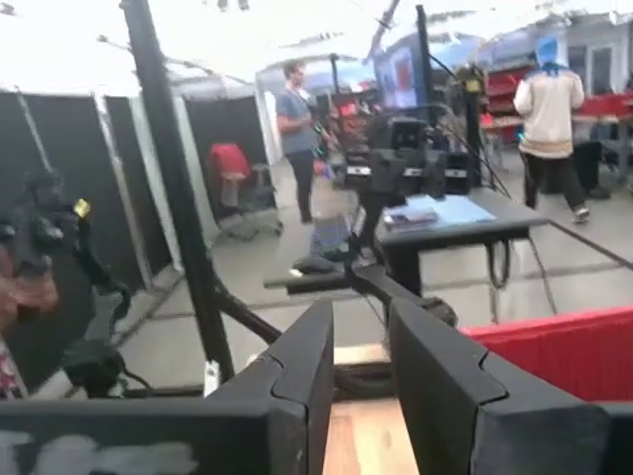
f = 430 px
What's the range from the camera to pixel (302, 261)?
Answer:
1.252 meters
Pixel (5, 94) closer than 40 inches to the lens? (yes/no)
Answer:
No
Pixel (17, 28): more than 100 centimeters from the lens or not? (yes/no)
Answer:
Yes
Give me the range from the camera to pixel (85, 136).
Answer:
3.297 meters
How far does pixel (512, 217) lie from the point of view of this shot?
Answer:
1.172 meters
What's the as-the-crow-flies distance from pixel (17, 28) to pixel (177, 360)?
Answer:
2.665 meters
